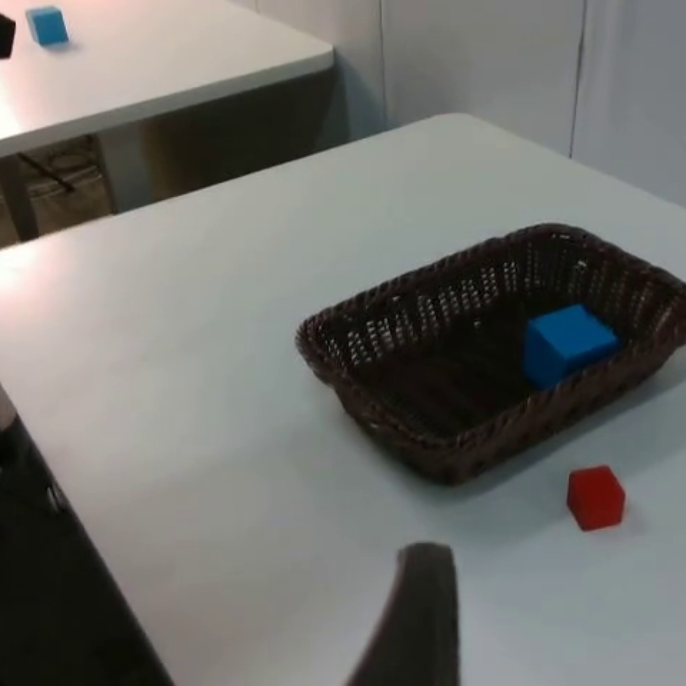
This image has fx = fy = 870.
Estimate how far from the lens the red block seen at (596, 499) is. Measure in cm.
It's roughly 56.7 cm from the lens.
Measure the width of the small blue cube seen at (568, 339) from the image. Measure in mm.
Around 66 mm, I'd say.
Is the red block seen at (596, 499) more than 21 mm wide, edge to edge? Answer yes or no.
Yes.
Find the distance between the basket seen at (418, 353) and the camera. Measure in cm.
72.6 cm from the camera.
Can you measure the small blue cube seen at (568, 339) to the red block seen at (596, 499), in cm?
~13.2 cm
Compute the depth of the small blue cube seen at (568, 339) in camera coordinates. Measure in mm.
About 645 mm.
